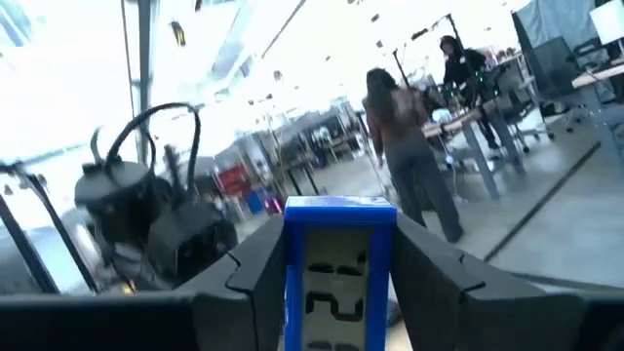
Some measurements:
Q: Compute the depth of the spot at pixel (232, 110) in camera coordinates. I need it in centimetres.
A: 495.8 centimetres
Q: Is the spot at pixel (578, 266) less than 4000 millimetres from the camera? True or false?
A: True
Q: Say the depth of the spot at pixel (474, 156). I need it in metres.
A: 3.029 metres
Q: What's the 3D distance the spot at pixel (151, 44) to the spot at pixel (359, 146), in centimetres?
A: 346.4 centimetres
